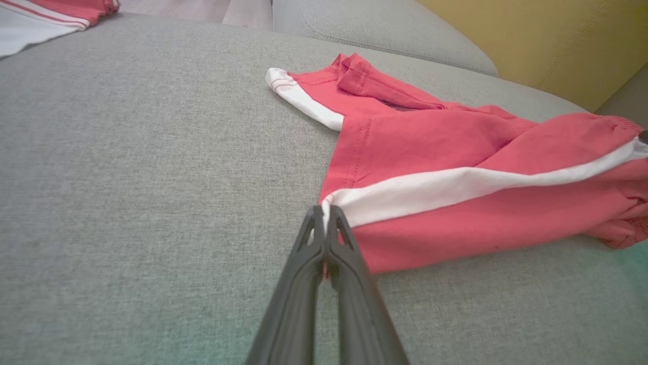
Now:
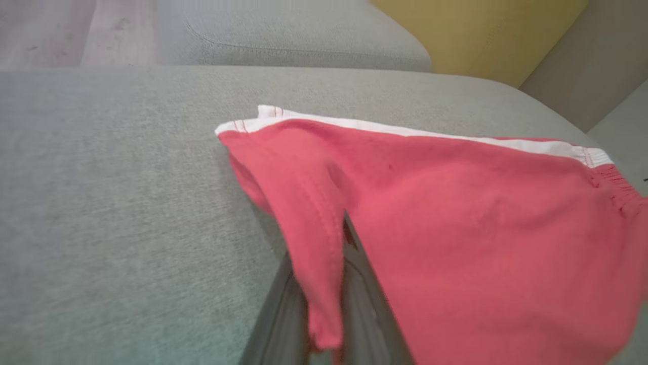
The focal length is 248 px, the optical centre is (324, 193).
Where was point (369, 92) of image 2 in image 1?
[430, 67]
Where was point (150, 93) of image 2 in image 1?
[293, 39]
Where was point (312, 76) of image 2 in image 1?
[390, 53]
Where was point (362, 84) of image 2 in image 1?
[426, 63]
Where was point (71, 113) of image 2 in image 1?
[256, 38]
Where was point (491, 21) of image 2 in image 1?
[561, 44]
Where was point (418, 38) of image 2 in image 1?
[491, 57]
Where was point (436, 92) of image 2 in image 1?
[488, 80]
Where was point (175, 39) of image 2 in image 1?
[294, 31]
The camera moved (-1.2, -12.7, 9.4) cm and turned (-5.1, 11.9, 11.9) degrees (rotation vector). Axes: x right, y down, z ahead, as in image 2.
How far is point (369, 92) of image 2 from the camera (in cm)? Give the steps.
In image 1: (430, 67)
Lens distortion: small
With the camera's turn undone = (430, 67) rotated by (5.1, -11.9, -11.9) degrees = (348, 32)
Disparity in y = 32 - 92 = -60 px
Pixels from centre = 32 - 193 = -161 px
Depth = (focal length * move down - pixels from centre * move ahead) / disparity = (248 * (-12.7) - (-161) * 9.4) / (-60) = (-3149.6 - (-1513.4)) / (-60) = -1636.2 / (-60) = 27.3 cm
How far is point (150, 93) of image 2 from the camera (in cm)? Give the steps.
In image 1: (293, 39)
Lens distortion: small
With the camera's turn undone = (293, 39) rotated by (5.1, -11.9, -11.9) degrees = (196, 12)
Disparity in y = 12 - 93 = -81 px
Pixels from centre = 12 - 193 = -181 px
Depth = (focal length * move down - pixels from centre * move ahead) / disparity = (248 * (-12.7) - (-181) * 9.4) / (-81) = (-3149.6 - (-1701.4)) / (-81) = -1448.2 / (-81) = 17.9 cm
